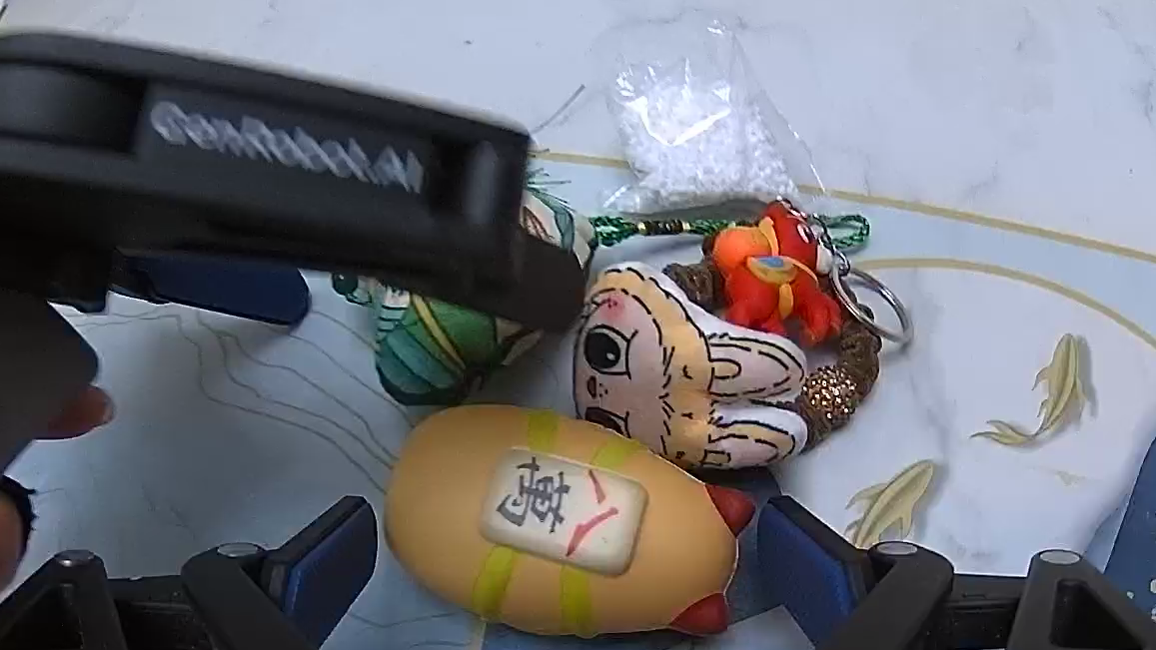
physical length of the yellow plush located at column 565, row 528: 7 cm
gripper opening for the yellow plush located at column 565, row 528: 4 cm
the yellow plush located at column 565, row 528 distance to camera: 14 cm
